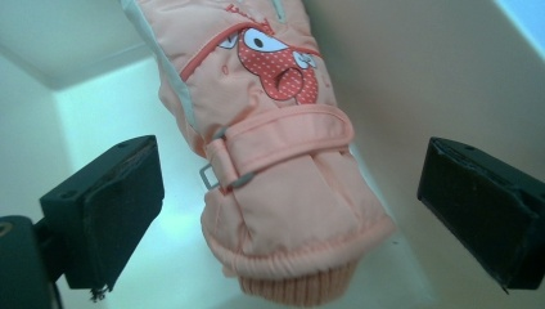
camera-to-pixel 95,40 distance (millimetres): 221
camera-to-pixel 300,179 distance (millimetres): 116
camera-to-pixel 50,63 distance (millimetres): 221
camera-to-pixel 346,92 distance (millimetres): 197
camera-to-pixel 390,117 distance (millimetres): 170
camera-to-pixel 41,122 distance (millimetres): 206
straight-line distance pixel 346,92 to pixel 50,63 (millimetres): 232
